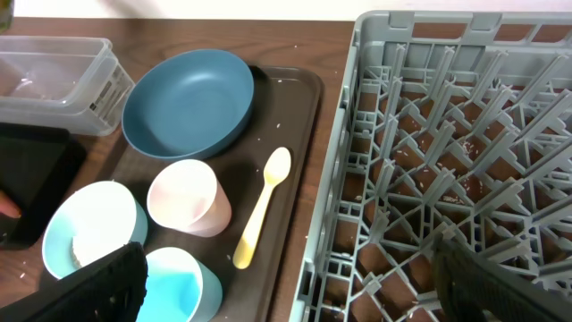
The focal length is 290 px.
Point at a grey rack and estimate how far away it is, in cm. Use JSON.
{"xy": [466, 189], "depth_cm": 33.2}
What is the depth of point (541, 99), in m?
0.361
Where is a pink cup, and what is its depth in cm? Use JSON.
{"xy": [188, 200], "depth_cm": 34.3}
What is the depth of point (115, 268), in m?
0.079
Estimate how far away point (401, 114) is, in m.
0.389
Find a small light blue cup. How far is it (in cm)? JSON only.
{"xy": [183, 298], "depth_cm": 32.8}
